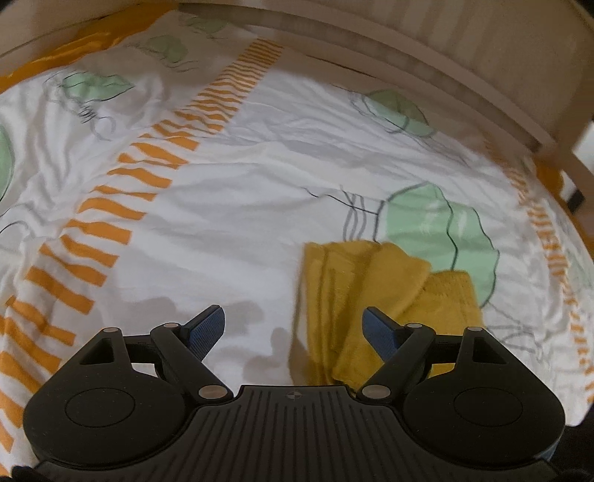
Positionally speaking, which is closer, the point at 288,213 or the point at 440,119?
the point at 288,213

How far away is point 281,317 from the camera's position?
0.748 ft

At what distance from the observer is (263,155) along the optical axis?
1.213 ft

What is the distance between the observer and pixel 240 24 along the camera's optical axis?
2.429 feet

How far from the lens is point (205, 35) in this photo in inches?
23.11

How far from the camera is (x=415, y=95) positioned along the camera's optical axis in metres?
0.789

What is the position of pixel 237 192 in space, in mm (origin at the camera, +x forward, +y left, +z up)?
(311, 66, 64)

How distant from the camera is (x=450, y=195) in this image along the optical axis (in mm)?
445

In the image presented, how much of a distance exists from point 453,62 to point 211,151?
1.001 meters

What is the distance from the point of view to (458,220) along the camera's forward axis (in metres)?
0.396

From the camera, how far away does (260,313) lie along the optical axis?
0.740 ft

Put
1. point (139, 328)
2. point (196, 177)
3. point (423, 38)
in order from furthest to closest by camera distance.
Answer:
point (423, 38), point (196, 177), point (139, 328)

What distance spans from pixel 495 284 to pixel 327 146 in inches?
13.81

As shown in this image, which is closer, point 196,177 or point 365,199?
point 196,177

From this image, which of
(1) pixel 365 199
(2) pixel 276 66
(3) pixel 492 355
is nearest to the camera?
(3) pixel 492 355

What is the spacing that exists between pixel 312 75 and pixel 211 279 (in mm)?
667

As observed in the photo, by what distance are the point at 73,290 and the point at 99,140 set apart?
0.761 feet

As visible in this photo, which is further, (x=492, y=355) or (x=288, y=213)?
(x=288, y=213)

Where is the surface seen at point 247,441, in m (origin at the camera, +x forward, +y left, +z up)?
(0.047, 0.010, -0.040)

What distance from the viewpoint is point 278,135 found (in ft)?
1.396

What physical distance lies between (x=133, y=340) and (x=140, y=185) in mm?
252

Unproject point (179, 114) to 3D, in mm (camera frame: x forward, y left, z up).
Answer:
(389, 189, 221)

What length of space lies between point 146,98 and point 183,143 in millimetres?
166
